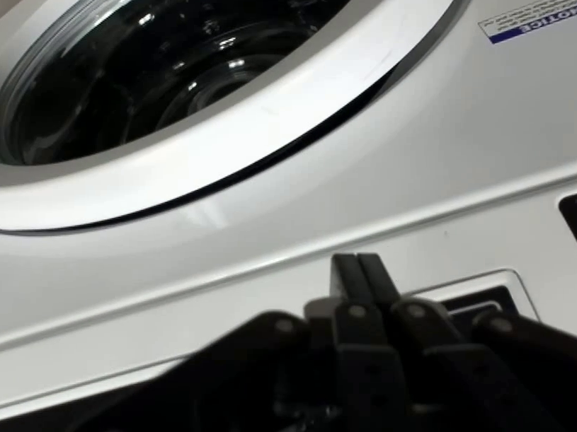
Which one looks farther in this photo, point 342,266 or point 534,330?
point 342,266

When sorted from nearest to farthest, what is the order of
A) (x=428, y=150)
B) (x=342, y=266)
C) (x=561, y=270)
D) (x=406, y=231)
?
(x=342, y=266), (x=561, y=270), (x=406, y=231), (x=428, y=150)

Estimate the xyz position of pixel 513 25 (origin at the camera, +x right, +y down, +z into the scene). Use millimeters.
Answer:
(145, -123, 349)

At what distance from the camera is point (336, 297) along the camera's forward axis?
151mm

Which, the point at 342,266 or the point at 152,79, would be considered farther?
the point at 152,79

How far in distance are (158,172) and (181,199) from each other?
0.027 metres

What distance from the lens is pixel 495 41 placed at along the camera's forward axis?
13.53 inches

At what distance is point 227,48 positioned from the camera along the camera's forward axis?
535 millimetres

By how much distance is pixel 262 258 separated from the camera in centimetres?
28.8

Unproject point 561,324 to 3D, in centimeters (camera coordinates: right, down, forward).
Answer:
(11.2, 4.5, 22.0)

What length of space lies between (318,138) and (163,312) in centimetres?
15.3

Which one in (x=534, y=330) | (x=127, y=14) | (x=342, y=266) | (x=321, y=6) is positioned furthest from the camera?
(x=127, y=14)

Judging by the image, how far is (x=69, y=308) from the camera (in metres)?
0.310

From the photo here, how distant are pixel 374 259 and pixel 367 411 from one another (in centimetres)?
8.2

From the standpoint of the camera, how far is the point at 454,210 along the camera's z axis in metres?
0.270

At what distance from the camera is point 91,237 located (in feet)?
1.146

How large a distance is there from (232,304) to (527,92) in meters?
0.205

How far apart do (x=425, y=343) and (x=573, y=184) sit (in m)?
0.184

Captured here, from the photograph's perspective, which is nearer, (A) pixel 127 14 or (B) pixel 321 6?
(B) pixel 321 6

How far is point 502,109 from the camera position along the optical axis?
0.303 metres

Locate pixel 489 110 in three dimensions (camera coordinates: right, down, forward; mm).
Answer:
(114, -60, 305)

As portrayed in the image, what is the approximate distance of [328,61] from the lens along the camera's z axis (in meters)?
0.322

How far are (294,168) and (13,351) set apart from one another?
20.4 cm
